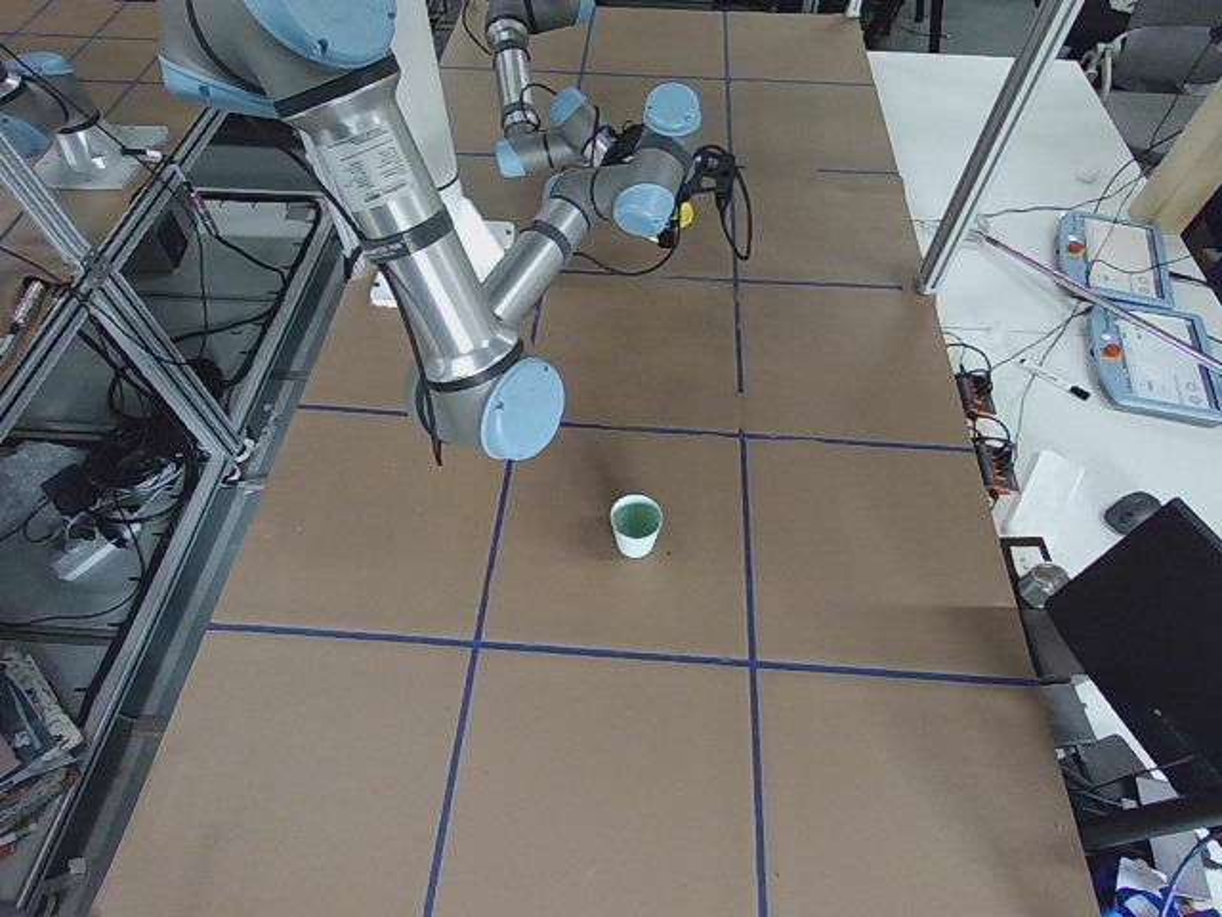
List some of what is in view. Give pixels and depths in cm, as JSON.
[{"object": "stack of magazines", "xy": [41, 744], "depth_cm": 152.3}, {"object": "black laptop", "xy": [1144, 625], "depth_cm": 83.0}, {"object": "aluminium frame post", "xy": [1051, 33], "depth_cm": 101.5}, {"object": "black computer mouse", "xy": [1131, 509], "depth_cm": 122.4}]
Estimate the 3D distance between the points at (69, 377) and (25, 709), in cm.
116.4
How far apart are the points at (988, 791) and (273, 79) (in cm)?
112.1
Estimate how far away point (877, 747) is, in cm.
94.3
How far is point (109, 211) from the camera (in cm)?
163.3
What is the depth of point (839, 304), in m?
1.43
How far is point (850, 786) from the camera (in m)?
0.92
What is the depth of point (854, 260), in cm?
150.6
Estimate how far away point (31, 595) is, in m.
1.84
